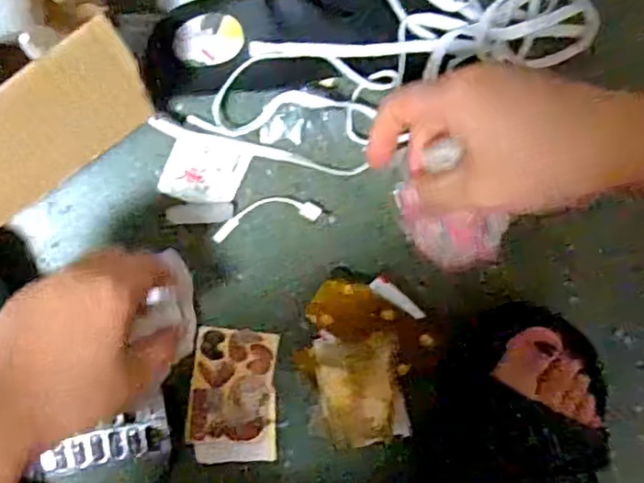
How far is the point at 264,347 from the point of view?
45.7cm

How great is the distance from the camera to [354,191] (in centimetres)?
44.4

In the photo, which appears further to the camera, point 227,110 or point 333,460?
point 333,460

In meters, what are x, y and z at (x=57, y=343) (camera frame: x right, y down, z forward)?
(-0.125, 0.049, 0.285)

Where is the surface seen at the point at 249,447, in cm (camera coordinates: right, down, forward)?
(-5.4, 14.9, 46.5)

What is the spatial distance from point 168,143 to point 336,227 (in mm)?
130

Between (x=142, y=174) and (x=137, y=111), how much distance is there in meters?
0.069

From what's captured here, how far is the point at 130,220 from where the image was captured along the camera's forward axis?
425mm

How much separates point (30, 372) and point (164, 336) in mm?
166

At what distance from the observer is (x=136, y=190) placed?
41.9 centimetres

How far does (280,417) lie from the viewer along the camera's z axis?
0.467 metres

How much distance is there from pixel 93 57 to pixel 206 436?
0.916 feet

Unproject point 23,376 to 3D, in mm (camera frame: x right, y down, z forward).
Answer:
(-134, 62, 270)

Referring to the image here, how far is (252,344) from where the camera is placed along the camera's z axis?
455mm

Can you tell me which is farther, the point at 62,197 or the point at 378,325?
the point at 378,325

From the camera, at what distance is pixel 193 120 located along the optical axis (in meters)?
0.412

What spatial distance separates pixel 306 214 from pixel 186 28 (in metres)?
0.150

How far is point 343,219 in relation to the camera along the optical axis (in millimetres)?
448

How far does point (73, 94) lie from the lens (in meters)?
0.330

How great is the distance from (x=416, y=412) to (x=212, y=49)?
0.290 meters

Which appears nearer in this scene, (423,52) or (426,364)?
(423,52)
